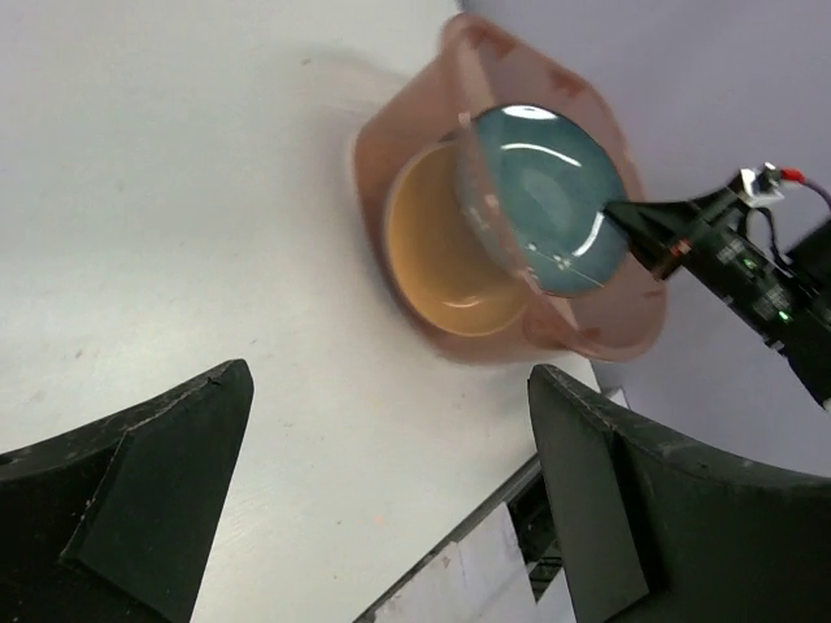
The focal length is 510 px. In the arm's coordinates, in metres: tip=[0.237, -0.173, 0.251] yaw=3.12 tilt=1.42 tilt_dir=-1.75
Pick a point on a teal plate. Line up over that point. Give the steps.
Teal plate: at (539, 195)
Going straight down, the gripper lands at: (113, 469)
Offset right in the image ≈ 0.275 m
Offset up in the image ≈ 0.282 m
Image right, in the arm's axes = (cos(yaw), sin(yaw)) = (cos(3.12), sin(3.12)) = (-1.000, 0.022)
Image up, in the arm's axes = (-sin(yaw), cos(yaw)) = (-0.022, -1.000)
Move = offset right × image right + offset up × image up = 0.275 × (-1.000, 0.022) + 0.282 × (-0.022, -1.000) = (-0.281, -0.276) m
New position = tip + move = (0.237, -0.173) + (-0.281, -0.276) = (-0.044, -0.449) m
Distance to move = √((-0.281)² + (-0.276)²) = 0.394 m
Lined up before the move (within 0.02 m)? 0.394 ≥ 0.02, so no
